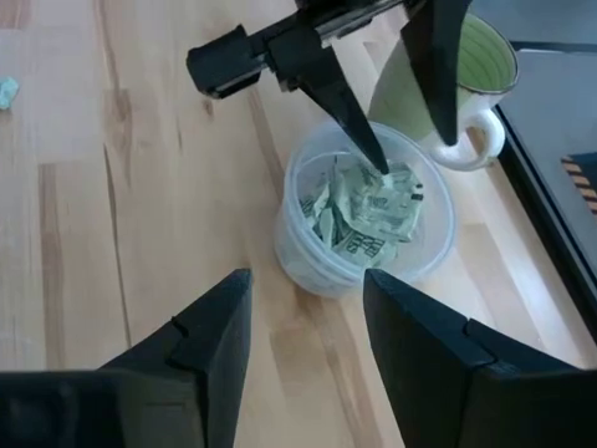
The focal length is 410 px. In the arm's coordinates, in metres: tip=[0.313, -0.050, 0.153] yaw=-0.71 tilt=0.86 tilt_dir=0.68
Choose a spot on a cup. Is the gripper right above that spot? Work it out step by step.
Cup: at (486, 55)
Spot straight below the gripper: (240, 372)
Gap right in the image ≈ 0.170 m
Gap up in the image ≈ 0.228 m
Image right, in the arm's axes = (cos(yaw), sin(yaw)) = (cos(-0.71), sin(-0.71)) = (0.758, -0.652)
Image up, in the arm's axes = (-sin(yaw), cos(yaw)) = (0.652, 0.758)
Move = gap right × image right + gap up × image up = 0.170 × (0.758, -0.652) + 0.228 × (0.652, 0.758) = (0.278, 0.062) m
Target = tip + move = (0.313, -0.050) + (0.278, 0.062) = (0.591, 0.012) m
Distance to move = √(0.278² + 0.062²) = 0.285 m
Lined up (within 0.02 m)? 0.285 ≥ 0.02, so no
